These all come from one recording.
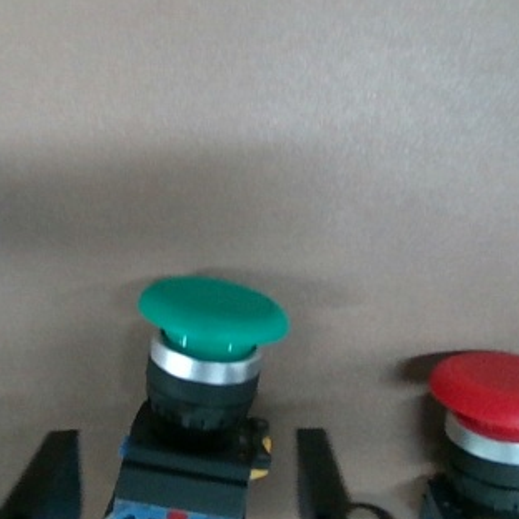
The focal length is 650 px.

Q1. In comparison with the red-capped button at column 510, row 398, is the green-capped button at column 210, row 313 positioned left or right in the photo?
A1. left

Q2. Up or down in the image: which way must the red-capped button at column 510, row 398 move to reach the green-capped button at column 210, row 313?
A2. up

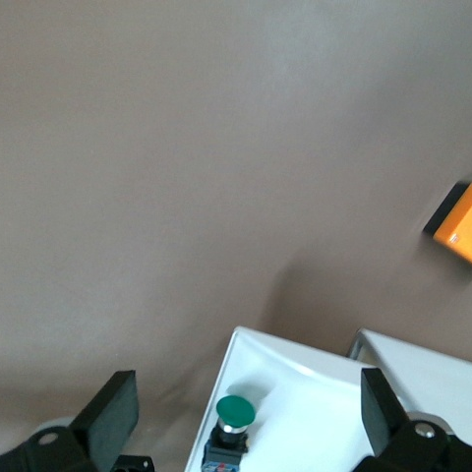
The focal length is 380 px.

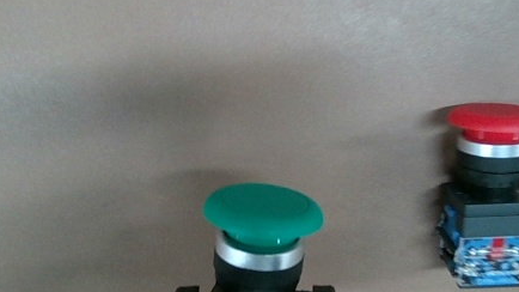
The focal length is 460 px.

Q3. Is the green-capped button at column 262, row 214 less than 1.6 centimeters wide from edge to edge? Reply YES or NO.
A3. NO

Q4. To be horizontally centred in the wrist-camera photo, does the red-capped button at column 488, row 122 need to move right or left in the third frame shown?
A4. left

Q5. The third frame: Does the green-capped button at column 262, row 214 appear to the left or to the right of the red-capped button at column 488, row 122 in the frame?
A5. left

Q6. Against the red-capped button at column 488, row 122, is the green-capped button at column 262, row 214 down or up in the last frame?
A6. down

